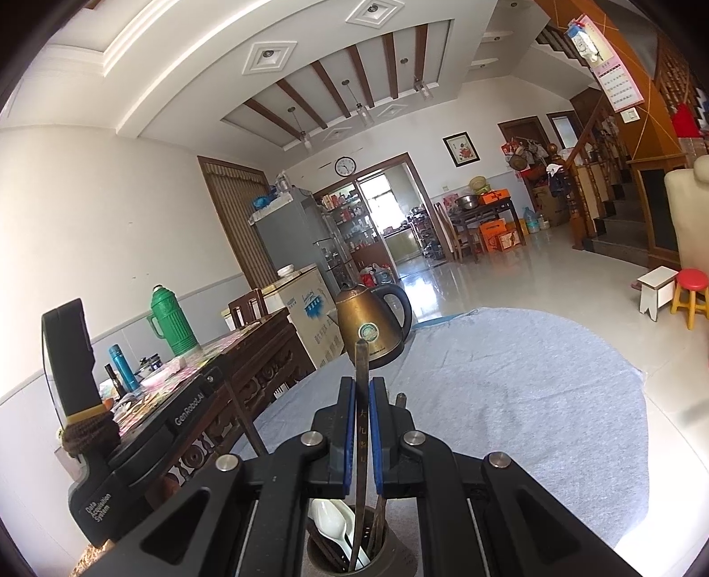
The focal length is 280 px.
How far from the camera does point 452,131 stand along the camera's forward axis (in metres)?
4.11

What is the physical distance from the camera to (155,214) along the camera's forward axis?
1740 millimetres

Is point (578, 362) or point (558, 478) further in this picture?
point (578, 362)

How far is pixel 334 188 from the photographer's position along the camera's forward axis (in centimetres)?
472.9

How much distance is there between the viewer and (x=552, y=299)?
5.686 ft

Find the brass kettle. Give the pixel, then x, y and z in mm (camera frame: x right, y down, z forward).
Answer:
(369, 319), at (39, 80, 708)

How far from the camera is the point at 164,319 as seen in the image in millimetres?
950

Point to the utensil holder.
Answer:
(349, 547)

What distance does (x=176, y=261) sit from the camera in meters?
1.86

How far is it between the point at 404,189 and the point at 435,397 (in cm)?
476.8

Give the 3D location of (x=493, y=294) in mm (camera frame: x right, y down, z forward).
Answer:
(1312, 33, 2381)

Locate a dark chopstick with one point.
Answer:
(359, 368)

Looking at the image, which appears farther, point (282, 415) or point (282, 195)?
point (282, 195)

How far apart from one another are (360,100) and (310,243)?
7.521 ft

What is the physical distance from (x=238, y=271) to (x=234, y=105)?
1764mm

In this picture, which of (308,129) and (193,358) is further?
(308,129)

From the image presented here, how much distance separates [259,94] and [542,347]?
3.15 m

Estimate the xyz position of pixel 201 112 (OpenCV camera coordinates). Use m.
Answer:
(-1.462, -1.726, 1.943)

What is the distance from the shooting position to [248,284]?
8.888ft

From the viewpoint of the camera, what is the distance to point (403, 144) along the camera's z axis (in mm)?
4323
